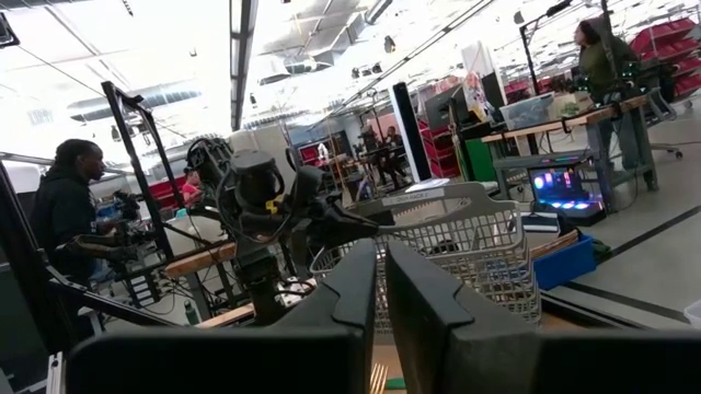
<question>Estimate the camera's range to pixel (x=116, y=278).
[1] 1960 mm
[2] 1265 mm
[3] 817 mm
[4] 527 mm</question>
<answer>[1] 1960 mm</answer>
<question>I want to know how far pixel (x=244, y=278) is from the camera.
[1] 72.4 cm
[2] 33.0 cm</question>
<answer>[1] 72.4 cm</answer>
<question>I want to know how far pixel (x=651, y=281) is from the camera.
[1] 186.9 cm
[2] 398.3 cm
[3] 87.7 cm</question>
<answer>[1] 186.9 cm</answer>
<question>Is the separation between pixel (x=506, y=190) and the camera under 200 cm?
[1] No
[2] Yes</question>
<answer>[1] No</answer>
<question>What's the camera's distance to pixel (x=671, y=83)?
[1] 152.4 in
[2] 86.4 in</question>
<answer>[1] 152.4 in</answer>
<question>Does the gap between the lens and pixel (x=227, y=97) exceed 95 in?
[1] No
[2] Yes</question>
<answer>[2] Yes</answer>
